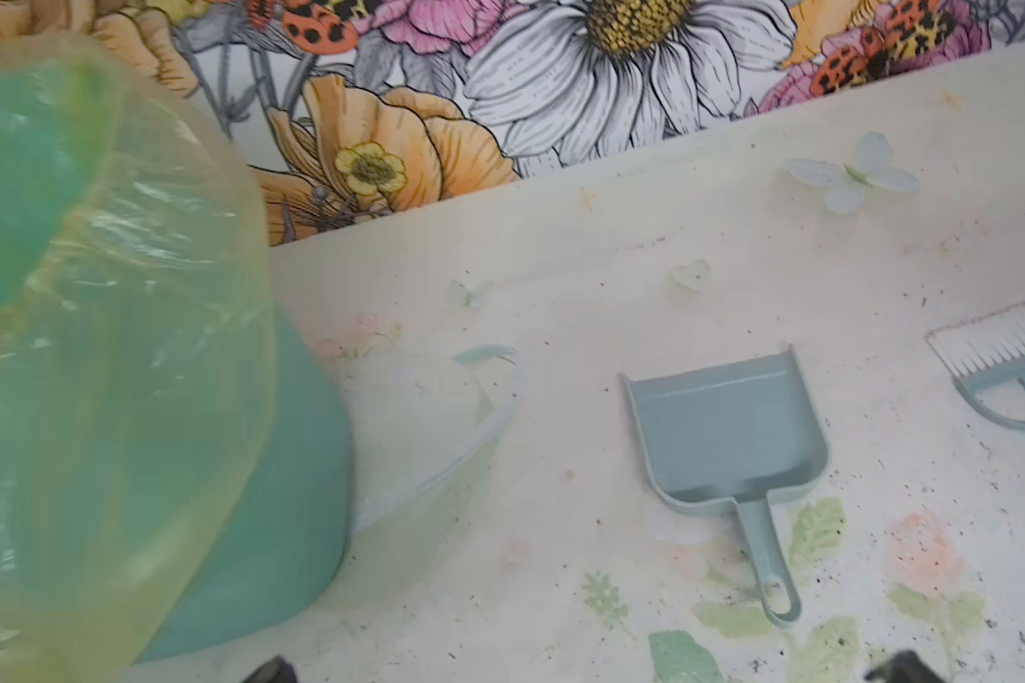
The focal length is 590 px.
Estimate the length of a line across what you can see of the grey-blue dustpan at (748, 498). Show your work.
True span: about 17.4 cm
Endpoints: (712, 367), (783, 626)
Apparent span = sqrt((783 - 712)^2 + (626 - 367)^2) = 269 px
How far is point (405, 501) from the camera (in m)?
0.426
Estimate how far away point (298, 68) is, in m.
0.488
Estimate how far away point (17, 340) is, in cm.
18.9
